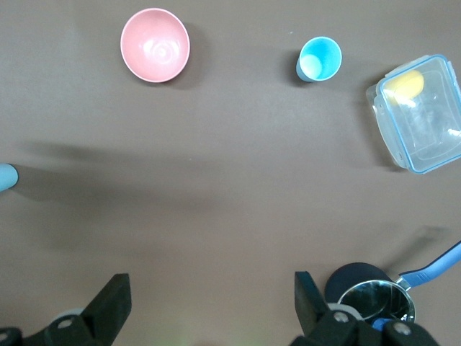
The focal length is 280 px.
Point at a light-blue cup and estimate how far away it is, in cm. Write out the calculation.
Location: (320, 57)
Edge pixels: (319, 37), (319, 81)
Apparent size = 81 - 37 = 44 px
Real size: about 8.3 cm
Distance from the camera = focal length * real size / apparent size = 280 * 8.3 / 44 = 52.8 cm
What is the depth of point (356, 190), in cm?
62.3
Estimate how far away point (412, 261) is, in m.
0.651
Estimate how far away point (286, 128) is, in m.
0.602
